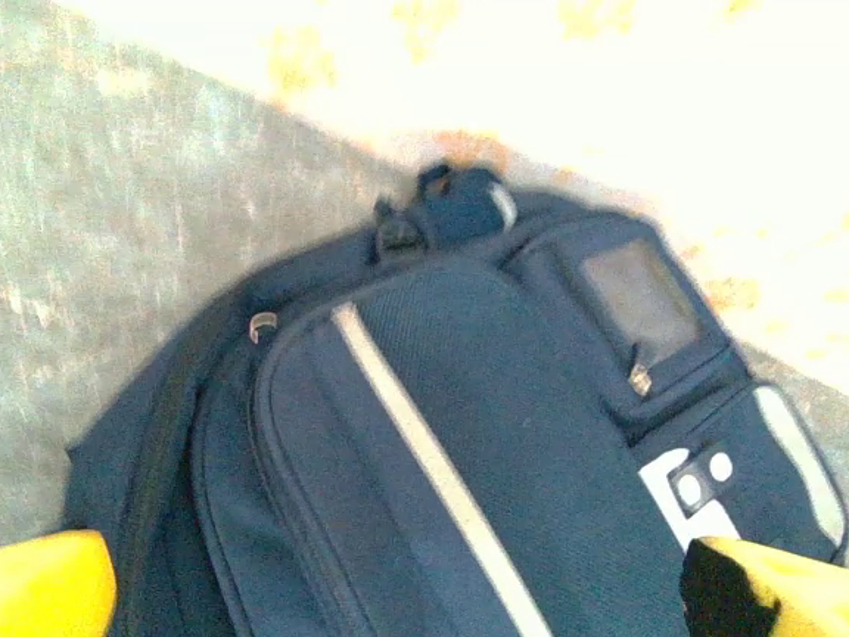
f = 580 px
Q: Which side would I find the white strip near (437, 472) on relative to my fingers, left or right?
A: Right
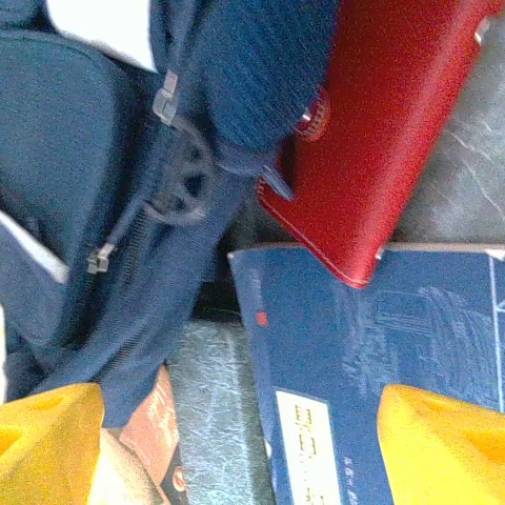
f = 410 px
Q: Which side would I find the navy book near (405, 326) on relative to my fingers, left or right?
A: Right
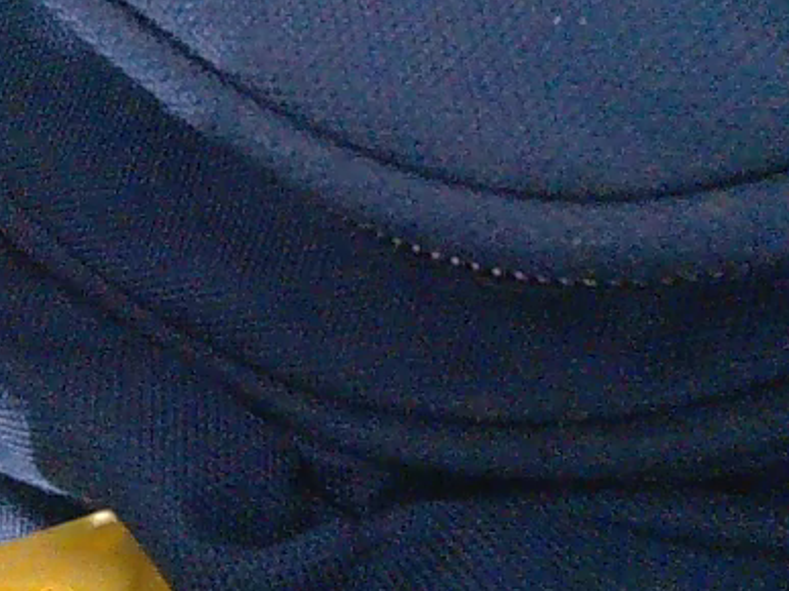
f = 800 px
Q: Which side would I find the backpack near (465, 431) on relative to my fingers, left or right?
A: Right
